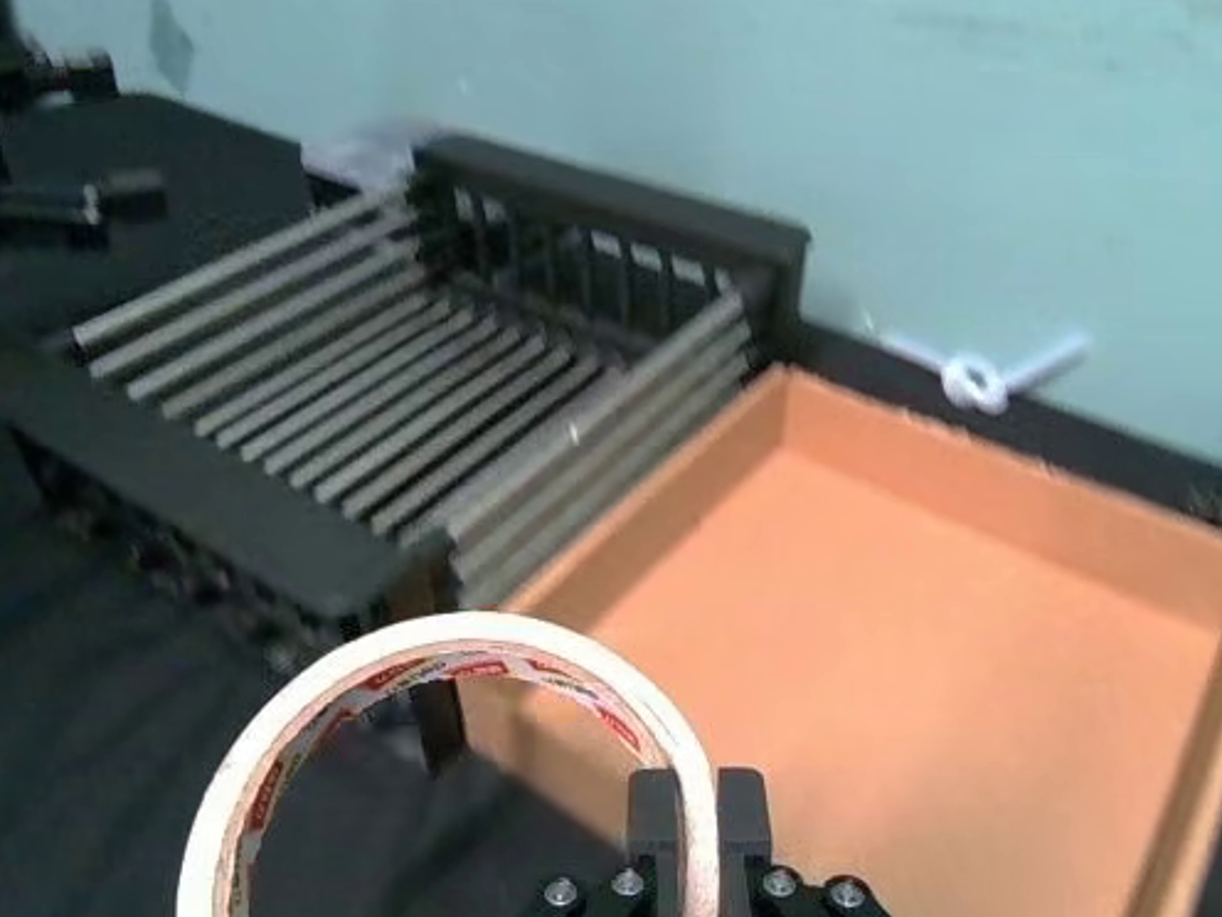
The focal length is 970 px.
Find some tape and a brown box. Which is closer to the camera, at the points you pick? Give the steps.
Tape: at (432, 817), depth ≈ 29.6 cm
Brown box: at (952, 610), depth ≈ 35.9 cm
Comparison: 29.6 < 35.9
Closer: tape
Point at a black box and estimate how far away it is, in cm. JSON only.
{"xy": [373, 400], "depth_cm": 44.5}
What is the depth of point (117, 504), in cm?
37.1
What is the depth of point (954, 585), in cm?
36.9
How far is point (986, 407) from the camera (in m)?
0.46
